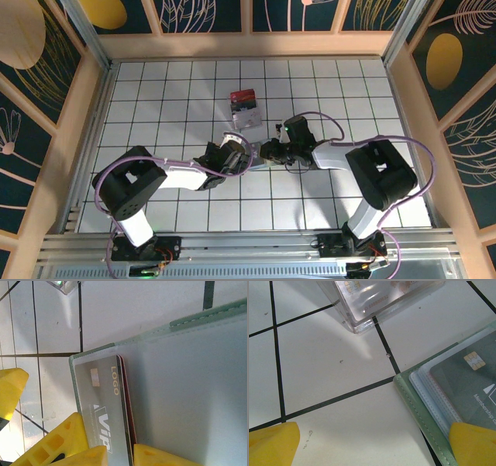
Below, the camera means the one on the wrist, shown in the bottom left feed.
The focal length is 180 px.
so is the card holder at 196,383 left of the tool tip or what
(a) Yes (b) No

b

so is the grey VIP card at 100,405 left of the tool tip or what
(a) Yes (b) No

a

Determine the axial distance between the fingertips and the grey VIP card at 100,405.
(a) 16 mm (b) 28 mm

b

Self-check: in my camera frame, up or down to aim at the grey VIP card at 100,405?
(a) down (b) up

b

